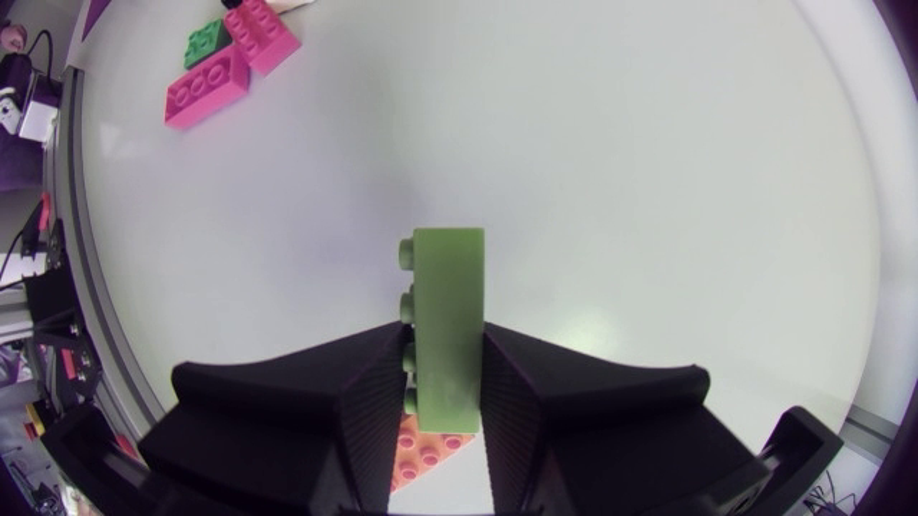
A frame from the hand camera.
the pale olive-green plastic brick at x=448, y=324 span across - 2.2 centimeters
